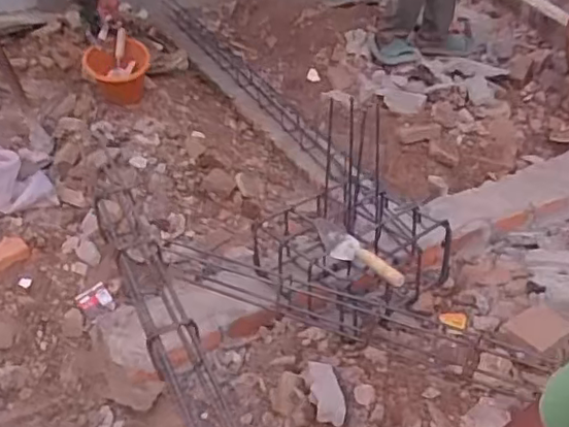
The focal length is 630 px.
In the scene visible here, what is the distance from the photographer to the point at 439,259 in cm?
180.6

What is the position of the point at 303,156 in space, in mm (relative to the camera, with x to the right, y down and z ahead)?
(67, -202, 2211)

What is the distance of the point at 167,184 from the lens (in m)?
1.961

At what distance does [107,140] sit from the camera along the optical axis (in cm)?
205.2

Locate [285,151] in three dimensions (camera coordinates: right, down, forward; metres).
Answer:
(0.002, -0.229, 2.293)

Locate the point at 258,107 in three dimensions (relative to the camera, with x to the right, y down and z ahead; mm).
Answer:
(-105, -422, 2496)

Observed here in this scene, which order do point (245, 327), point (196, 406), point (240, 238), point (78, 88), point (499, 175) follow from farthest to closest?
point (78, 88)
point (499, 175)
point (240, 238)
point (245, 327)
point (196, 406)

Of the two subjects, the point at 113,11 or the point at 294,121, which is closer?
the point at 113,11

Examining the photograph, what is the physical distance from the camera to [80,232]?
1867 mm

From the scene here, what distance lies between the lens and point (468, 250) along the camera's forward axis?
6.040 ft

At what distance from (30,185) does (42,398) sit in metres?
0.650

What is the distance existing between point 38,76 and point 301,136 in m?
1.081

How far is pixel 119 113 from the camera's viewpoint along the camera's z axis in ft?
7.091

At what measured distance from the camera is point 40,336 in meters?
1.680

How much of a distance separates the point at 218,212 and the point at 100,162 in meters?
0.408

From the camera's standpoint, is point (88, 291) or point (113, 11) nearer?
point (88, 291)

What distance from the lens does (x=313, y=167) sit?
7.087ft

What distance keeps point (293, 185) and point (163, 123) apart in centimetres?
49.4

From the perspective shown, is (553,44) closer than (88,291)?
No

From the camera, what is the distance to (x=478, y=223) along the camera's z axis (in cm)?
188.0

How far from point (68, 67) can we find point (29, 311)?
3.709 ft

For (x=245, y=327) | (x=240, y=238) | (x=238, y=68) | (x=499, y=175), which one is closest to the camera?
(x=245, y=327)

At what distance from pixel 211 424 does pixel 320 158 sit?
1.035m
